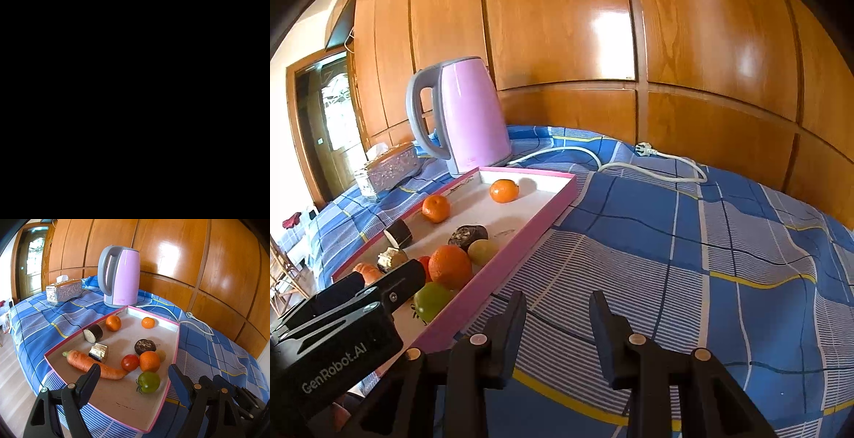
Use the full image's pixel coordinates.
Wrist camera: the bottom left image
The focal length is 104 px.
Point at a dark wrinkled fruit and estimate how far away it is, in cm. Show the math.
Pixel: (145, 346)
Edges: (134, 349), (154, 343)
Apparent size = √((154 - 134)² + (349 - 343)²) = 21 px
Actual size ≈ 4.2 cm
Depth = focal length × actual size / apparent size = 104 × 4.2 / 21 = 20.8 cm
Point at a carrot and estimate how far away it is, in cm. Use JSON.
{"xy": [81, 360], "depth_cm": 13.7}
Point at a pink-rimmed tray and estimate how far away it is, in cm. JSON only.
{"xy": [175, 354], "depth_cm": 18.7}
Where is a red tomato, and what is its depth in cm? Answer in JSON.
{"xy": [130, 362], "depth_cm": 15.9}
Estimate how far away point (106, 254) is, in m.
0.234
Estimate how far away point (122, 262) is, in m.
0.290
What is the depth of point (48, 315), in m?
0.281
